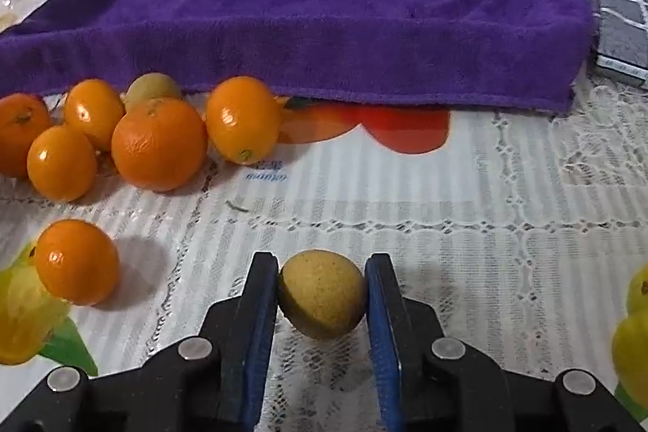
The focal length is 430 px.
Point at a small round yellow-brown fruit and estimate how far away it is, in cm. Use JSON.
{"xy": [321, 292], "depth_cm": 10.3}
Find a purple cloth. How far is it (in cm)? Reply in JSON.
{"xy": [416, 6], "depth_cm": 24.2}
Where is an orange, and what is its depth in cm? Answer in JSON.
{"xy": [161, 139], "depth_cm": 15.8}
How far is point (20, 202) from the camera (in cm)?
17.8
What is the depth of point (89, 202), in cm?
17.5
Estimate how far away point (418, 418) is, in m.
0.061
